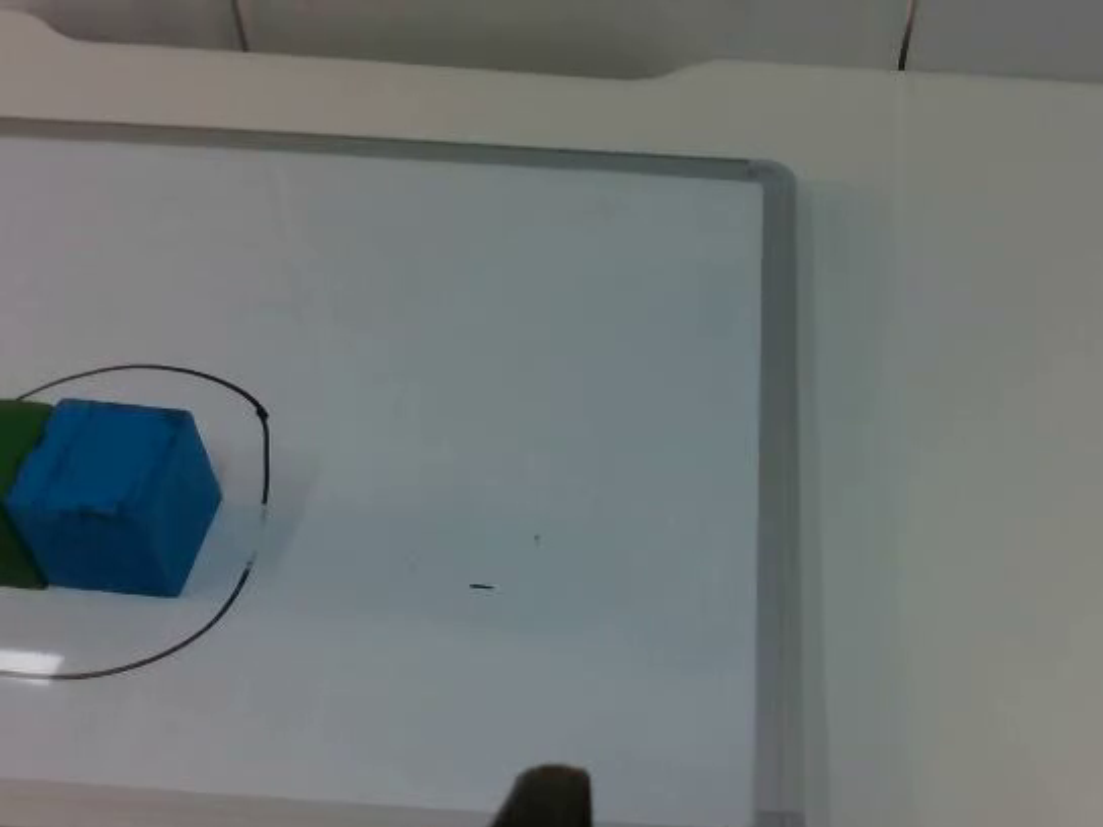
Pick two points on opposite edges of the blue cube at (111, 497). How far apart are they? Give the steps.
Real size ≈ 6.7 cm
Edge pixels: (102, 588), (122, 406)
Size in pixels = √((122 - 102)² + (588 - 406)²) = 183 px
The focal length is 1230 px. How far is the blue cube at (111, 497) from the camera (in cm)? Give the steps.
Distance = focal length × real size / size in pixels = 1230 × 6.7 / 183 = 45.0 cm
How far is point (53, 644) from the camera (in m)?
0.45
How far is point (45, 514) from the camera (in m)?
0.42
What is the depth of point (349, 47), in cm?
76.1
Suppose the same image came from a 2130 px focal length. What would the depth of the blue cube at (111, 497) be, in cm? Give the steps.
Distance = focal length × real size / size in pixels = 2130 × 6.7 / 183 = 78.0 cm
